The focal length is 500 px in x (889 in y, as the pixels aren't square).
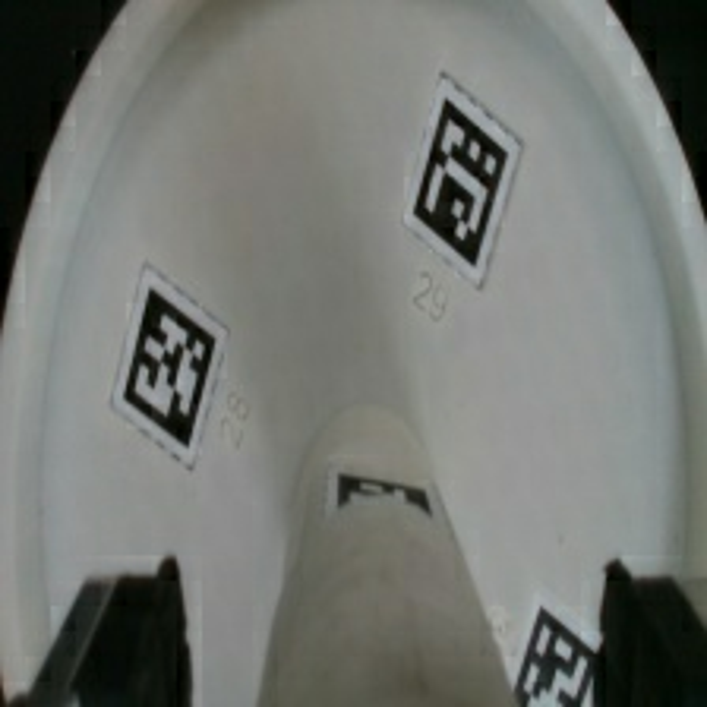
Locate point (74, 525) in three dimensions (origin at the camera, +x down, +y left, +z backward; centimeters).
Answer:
(2.9, 8.3, -14.6)

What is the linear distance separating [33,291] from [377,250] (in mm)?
92

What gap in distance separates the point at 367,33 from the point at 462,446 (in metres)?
0.072

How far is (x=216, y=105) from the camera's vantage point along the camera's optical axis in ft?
0.460

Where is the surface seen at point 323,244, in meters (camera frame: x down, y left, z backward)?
(-0.017, 0.010, -0.143)

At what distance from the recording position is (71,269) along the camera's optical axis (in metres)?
0.140

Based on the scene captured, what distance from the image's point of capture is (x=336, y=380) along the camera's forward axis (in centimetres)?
14.6

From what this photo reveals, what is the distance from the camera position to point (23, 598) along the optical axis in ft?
0.451

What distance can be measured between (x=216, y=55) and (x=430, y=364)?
0.078 m

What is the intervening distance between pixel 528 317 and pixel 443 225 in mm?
29

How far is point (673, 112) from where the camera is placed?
145 mm

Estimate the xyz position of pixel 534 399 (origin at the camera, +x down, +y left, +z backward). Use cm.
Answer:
(0.9, -5.2, -14.7)

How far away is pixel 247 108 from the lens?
0.140 metres

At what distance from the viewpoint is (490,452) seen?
14.8 centimetres

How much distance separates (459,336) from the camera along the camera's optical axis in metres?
0.146

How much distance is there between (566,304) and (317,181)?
75 millimetres

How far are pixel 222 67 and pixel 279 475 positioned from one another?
0.067 meters

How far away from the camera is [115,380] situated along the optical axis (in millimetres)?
144
